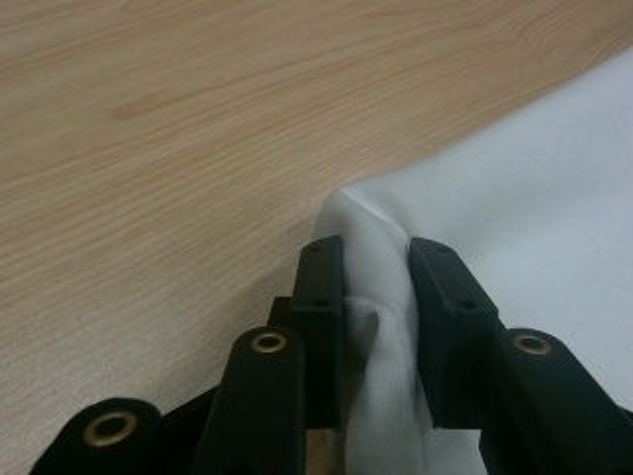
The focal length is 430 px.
estimated 3D distance, the surface at x=418, y=70 to the surface at x=295, y=119:
60 mm.
the surface at x=376, y=66 camera range:
174 mm.
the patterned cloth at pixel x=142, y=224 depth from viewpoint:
Patterned cloth not visible.
more distant: the surface at x=196, y=92 or the white cloth at pixel x=604, y=218:
The surface at x=196, y=92.
